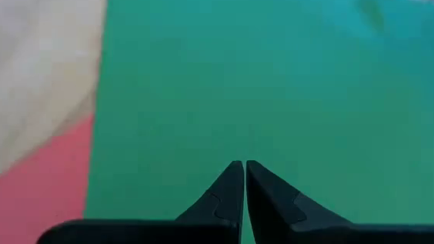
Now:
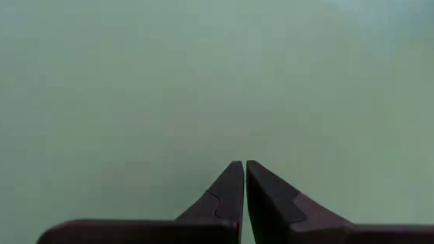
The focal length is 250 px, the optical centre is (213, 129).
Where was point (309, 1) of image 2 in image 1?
[289, 50]
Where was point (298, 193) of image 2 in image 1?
on the gripper
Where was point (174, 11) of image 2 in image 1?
[174, 58]
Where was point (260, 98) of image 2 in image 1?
[245, 134]
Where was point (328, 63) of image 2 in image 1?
[304, 103]
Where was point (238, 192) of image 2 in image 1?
on the gripper
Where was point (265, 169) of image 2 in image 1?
on the gripper
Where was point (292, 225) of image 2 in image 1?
on the gripper
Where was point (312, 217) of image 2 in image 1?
on the gripper
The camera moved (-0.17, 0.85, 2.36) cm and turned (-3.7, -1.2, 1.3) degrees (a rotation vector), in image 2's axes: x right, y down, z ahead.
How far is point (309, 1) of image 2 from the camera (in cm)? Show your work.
Same point in image 1: (289, 50)
Lens distortion: small
With the camera's turn undone = (289, 50) rotated by (3.7, 1.2, -1.3) degrees = (295, 29)
Disparity in y = 29 - 1 = 28 px
Pixels from centre = 29 - 129 = -100 px
Depth = (focal length * move down - pixels from centre * move ahead) / disparity = (250 * 0.85 - (-100) * 2.36) / 28 = (212.5 - (-236)) / 28 = 448.5 / 28 = 16.0 cm
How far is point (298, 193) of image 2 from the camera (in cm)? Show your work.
Same point in image 1: it moves with the camera, so can't triangulate
Estimated depth ≈ 7.2 cm
